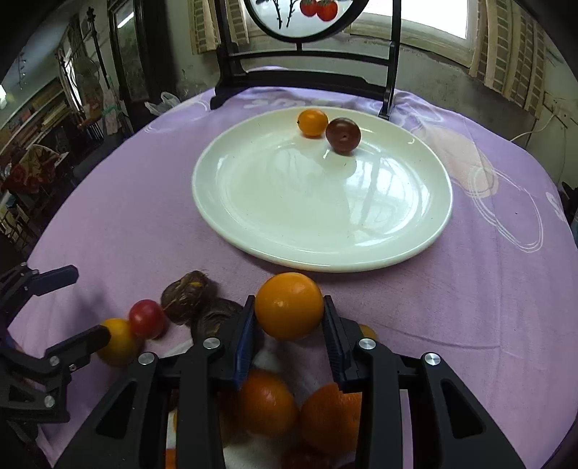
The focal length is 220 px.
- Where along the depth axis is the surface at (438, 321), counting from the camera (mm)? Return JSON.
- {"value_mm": 134}
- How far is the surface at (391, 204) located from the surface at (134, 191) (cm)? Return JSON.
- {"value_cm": 31.1}
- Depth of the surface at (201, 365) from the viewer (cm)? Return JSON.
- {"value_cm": 6.4}
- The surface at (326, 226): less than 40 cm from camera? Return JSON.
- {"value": true}
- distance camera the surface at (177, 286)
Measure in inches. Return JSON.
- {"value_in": 5.3}
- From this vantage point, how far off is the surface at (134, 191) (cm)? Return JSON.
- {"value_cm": 24.2}
